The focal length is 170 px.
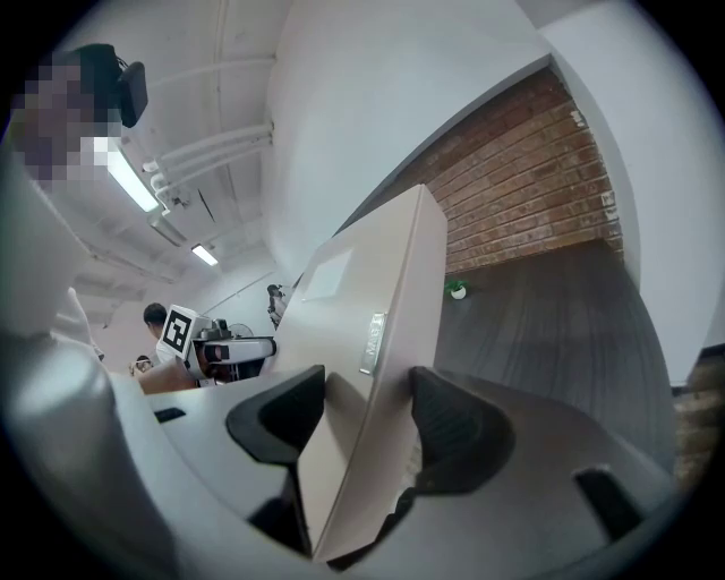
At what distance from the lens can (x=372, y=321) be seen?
0.10m

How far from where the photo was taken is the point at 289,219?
2.18 m

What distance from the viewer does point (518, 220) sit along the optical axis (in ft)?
1.90

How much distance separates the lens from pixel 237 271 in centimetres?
413.9

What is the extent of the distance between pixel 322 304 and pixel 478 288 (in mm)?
745

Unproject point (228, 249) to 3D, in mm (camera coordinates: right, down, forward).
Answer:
(-3627, -899, 3707)

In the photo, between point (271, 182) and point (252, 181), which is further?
point (252, 181)

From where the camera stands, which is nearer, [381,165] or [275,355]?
[275,355]

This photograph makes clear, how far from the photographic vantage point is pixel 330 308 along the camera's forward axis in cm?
13.4

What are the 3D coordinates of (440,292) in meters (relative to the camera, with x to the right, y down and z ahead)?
(0.053, 0.006, 0.118)

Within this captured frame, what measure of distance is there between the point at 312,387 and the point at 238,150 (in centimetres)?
228.9

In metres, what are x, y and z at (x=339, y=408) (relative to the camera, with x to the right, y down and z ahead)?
(-0.016, 0.074, 0.087)

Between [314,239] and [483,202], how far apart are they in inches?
67.32

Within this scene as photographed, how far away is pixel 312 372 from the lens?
84mm

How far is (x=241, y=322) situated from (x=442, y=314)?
5.13m

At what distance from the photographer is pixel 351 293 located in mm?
124

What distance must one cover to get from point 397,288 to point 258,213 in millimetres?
4231

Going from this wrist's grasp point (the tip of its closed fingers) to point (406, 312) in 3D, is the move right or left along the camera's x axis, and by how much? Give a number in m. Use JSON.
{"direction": "right", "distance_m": 0.030}

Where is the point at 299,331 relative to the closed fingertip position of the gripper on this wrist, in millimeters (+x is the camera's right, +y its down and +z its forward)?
(-56, -8, 45)

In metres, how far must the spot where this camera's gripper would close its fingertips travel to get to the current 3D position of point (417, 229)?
0.10

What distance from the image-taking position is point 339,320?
121 millimetres

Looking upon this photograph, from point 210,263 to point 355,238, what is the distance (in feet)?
15.59

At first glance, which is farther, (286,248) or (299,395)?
(286,248)

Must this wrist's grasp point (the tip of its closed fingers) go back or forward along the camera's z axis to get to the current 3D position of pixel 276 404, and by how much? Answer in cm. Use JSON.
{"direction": "back", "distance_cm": 5.5}

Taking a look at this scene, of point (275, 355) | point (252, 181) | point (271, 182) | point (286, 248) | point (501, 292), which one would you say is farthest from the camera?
point (286, 248)

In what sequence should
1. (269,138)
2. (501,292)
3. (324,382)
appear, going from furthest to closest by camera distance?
(269,138) → (501,292) → (324,382)

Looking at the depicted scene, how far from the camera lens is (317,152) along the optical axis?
106.6 cm
